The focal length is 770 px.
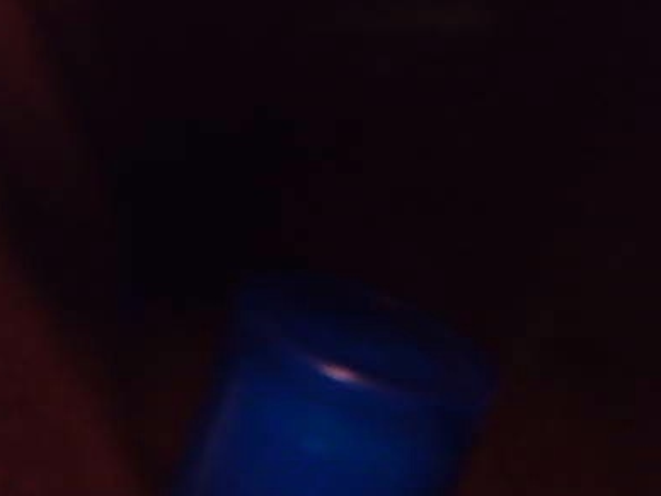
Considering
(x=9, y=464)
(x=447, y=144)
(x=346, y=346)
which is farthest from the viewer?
(x=9, y=464)

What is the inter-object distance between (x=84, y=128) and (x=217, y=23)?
2.8 cm

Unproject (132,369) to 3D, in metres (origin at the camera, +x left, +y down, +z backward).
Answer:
(0.035, 0.021, -0.135)

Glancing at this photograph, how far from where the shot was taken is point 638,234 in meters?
0.12

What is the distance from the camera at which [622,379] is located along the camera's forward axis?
12.6cm

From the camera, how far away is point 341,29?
11.9 centimetres

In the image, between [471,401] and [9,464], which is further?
[9,464]

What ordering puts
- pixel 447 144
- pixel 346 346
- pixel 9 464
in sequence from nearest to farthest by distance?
pixel 346 346, pixel 447 144, pixel 9 464

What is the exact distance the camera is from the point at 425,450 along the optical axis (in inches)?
3.83

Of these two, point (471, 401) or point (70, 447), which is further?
point (70, 447)

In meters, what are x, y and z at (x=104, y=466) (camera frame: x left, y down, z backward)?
(0.041, 0.039, -0.139)

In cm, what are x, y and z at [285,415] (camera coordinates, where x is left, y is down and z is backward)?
(0.6, 2.1, -9.6)

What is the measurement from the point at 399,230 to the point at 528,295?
0.91 inches

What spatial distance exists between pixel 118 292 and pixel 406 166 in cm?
5.3

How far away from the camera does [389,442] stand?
0.10 meters

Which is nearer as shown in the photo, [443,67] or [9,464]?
[443,67]

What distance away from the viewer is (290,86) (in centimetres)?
12.1

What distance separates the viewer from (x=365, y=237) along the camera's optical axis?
0.412ft

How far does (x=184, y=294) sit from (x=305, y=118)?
3.6 cm

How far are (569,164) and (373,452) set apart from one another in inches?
2.16

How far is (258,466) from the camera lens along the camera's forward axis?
0.10 meters

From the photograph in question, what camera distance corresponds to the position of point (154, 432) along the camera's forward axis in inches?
5.39

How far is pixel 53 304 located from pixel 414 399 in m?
0.07
